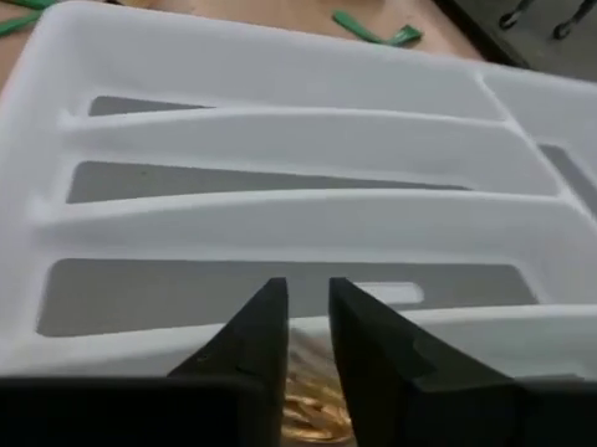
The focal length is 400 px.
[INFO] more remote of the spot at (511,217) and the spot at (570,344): spot at (511,217)
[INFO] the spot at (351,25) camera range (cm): 40
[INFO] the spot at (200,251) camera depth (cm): 18
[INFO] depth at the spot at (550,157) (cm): 32
